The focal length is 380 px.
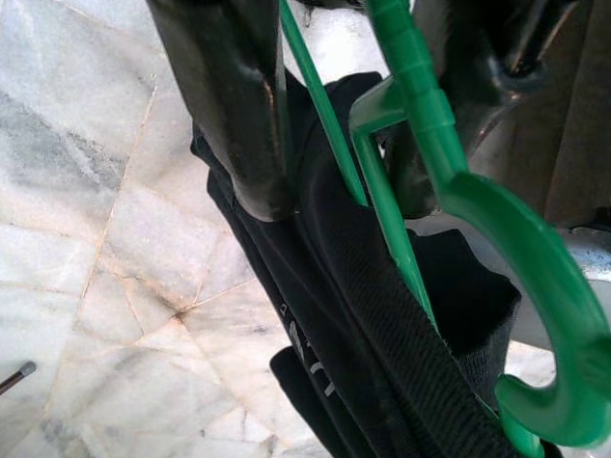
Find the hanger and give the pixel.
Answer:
[430,142]

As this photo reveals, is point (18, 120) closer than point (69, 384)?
Yes

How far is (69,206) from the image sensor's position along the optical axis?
752mm

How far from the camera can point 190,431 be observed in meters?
1.11

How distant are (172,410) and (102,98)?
83.5 cm

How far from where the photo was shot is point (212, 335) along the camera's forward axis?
3.197 feet

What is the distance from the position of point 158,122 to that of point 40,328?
55.5cm

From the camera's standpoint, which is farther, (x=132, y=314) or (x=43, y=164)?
(x=132, y=314)

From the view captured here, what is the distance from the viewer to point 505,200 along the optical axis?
0.07m

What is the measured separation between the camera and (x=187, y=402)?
105.8 centimetres

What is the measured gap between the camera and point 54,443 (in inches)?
39.45

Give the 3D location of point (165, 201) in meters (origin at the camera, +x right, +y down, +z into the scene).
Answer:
(-0.292, -0.058, 0.792)

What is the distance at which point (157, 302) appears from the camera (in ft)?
2.93

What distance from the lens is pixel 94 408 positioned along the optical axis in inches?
38.78

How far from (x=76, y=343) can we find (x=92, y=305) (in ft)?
0.40

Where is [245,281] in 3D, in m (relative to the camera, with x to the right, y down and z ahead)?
(-0.146, 0.127, 0.925)

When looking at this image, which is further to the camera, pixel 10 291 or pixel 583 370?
pixel 10 291

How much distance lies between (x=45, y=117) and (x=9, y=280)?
1.200 ft
